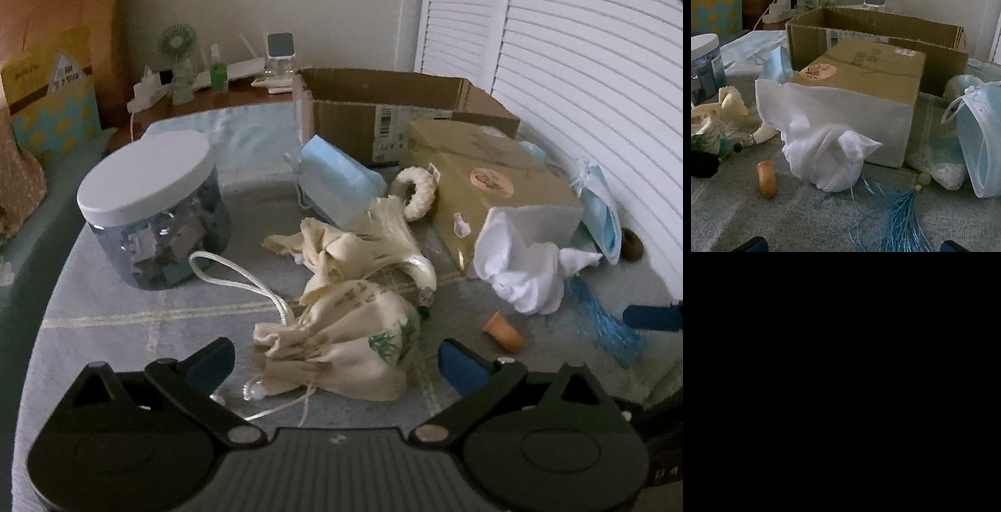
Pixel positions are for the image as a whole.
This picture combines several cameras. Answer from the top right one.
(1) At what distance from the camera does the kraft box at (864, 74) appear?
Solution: 20.2cm
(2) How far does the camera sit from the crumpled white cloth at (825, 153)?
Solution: 16.9cm
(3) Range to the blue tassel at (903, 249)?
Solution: 14.0cm
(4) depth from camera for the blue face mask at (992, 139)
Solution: 16.0cm
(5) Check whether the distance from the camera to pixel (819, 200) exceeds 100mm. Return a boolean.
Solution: true
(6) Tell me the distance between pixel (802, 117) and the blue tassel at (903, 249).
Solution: 11.0cm
